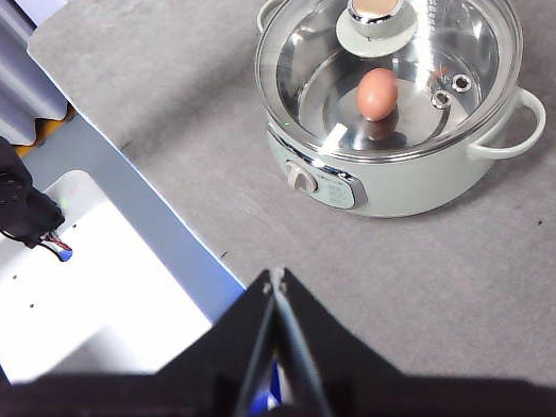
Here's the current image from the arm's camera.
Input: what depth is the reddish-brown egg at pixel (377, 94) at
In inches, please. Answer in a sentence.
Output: The reddish-brown egg at pixel (377, 94) sits 18.6 in from the camera.
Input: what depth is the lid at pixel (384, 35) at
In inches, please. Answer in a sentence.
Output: The lid at pixel (384, 35) sits 15.7 in from the camera.
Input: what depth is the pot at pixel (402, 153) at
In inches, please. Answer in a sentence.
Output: The pot at pixel (402, 153) sits 15.4 in from the camera.
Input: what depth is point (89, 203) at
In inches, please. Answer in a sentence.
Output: Point (89, 203) sits 23.8 in from the camera.
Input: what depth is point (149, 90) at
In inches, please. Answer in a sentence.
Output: Point (149, 90) sits 26.3 in from the camera.
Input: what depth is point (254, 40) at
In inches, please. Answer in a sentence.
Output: Point (254, 40) sits 26.1 in from the camera.
